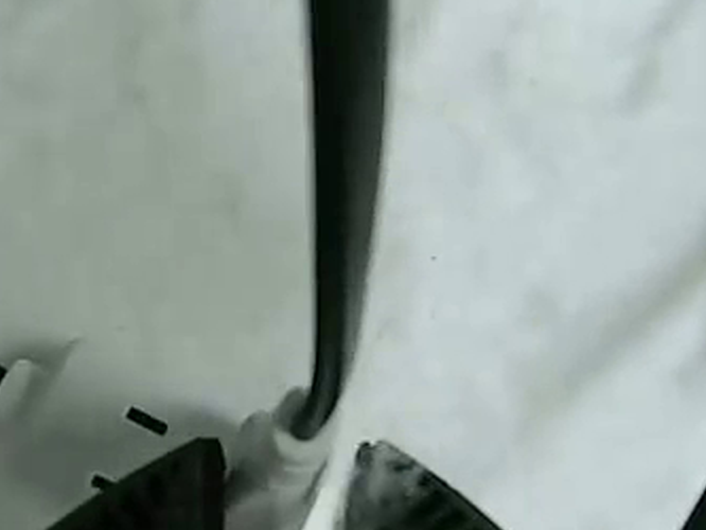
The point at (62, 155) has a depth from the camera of 0.170 m.
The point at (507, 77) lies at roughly 0.182 m from the camera.
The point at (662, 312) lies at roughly 0.178 m from the camera.
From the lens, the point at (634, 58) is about 0.185 m away.
